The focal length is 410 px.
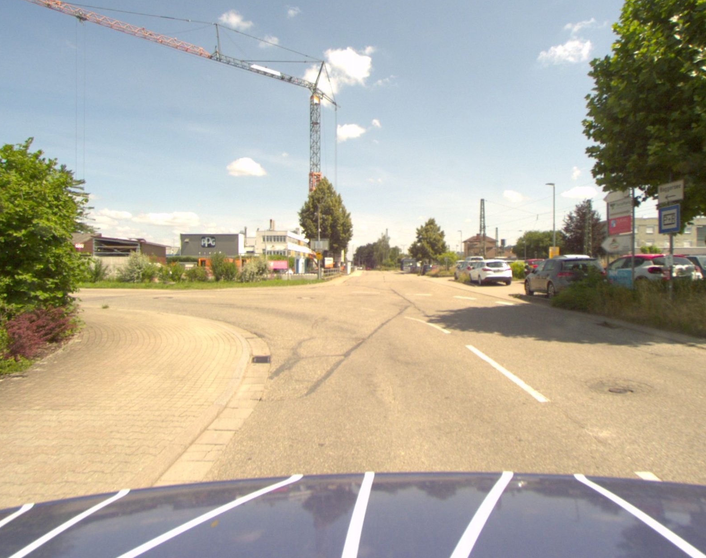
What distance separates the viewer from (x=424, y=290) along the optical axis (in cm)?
2279

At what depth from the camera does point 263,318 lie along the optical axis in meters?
12.3

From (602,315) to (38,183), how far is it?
12.5 m

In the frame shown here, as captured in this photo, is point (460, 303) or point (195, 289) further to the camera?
point (195, 289)

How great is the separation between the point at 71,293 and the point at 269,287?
61.3ft

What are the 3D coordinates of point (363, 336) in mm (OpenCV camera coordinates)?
(273, 1283, 9160)

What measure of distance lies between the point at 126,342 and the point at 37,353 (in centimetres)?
207

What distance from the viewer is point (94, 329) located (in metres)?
9.85

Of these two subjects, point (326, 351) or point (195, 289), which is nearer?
point (326, 351)

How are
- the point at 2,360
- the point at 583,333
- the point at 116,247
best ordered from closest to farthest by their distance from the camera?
the point at 2,360 → the point at 583,333 → the point at 116,247

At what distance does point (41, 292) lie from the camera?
752cm

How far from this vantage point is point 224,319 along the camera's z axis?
12.2 metres

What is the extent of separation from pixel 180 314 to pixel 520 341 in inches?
406

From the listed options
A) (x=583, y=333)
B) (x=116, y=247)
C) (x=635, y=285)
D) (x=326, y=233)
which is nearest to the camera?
(x=583, y=333)

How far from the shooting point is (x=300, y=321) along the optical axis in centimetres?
1181

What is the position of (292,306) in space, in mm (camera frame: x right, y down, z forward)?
(-2150, 983, 15121)

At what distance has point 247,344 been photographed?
8.91 metres

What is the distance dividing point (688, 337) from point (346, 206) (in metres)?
42.2

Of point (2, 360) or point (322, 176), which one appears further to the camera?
point (322, 176)

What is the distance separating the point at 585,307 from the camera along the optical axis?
1060cm

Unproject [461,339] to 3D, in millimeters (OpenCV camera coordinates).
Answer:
(2286, 1257, 8467)

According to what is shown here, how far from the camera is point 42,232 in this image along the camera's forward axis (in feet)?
22.6

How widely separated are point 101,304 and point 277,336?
10.5 meters
